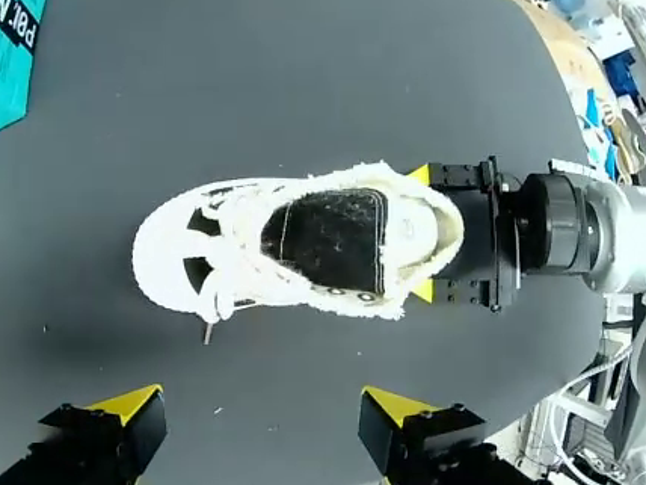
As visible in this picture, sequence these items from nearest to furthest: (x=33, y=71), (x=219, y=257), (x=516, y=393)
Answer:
(x=219, y=257)
(x=33, y=71)
(x=516, y=393)

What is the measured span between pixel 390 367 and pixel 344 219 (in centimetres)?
17.7

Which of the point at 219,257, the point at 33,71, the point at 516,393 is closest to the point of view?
the point at 219,257

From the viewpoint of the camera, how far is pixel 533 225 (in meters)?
0.19

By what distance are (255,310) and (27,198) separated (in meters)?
0.25

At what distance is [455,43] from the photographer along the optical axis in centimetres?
33.9

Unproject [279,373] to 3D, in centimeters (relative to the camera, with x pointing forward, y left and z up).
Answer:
(25.6, 3.5, -11.2)

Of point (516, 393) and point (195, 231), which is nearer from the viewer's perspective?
point (195, 231)

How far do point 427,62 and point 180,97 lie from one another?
0.901 feet

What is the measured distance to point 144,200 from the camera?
235 mm

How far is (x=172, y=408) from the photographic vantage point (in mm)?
230

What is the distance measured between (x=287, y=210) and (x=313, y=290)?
0.161ft

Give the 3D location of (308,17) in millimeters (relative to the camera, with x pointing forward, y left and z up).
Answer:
(287, 3, 247)

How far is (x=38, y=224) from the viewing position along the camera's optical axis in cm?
20.6

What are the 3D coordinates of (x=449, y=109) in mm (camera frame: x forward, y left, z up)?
(321, -147, 151)

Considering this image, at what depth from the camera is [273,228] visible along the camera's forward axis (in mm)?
186

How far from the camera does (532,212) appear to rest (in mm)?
191

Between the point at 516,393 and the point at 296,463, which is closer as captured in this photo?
the point at 296,463

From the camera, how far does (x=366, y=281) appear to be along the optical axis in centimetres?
17.3

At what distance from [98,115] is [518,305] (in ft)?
1.62

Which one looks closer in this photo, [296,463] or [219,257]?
[219,257]

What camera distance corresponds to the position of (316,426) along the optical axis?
0.26 metres

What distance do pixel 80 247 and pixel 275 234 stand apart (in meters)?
0.18
